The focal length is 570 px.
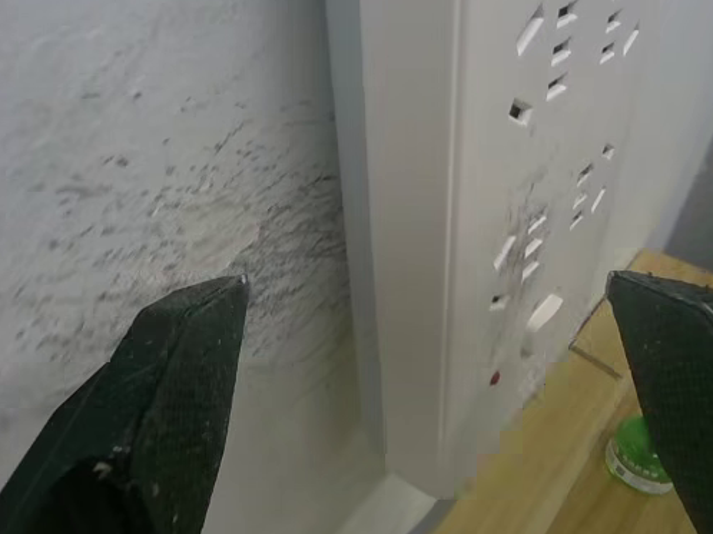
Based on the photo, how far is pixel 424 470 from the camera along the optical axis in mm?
139

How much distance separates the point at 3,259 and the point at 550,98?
0.094 meters

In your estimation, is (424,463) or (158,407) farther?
(424,463)

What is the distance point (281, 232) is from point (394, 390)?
4.4 cm

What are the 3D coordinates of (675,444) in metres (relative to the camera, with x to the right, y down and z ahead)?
(0.045, 0.025, 0.078)

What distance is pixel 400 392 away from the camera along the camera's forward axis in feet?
0.416

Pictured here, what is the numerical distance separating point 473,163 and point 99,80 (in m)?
0.056

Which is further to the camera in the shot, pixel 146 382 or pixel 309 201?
pixel 309 201

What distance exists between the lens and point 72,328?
0.092 m

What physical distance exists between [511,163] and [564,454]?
30.6 cm

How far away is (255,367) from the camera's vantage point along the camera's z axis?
0.129 metres

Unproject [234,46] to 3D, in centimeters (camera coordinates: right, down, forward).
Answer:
(-1.9, -3.5, 9.0)

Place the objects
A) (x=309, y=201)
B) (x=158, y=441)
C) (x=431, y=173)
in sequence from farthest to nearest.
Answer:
(x=309, y=201)
(x=431, y=173)
(x=158, y=441)

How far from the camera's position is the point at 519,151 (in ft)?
0.338

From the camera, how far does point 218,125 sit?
0.094 meters

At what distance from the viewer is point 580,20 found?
0.337ft

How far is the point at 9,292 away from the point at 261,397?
0.216 ft

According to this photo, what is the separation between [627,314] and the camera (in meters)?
0.093

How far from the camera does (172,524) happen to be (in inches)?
2.71

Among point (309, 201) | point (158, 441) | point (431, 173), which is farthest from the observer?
point (309, 201)

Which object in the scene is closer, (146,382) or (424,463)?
(146,382)

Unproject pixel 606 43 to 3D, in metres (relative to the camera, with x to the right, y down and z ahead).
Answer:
(0.054, -0.048, 0.118)

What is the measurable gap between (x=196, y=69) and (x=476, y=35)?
1.67 inches
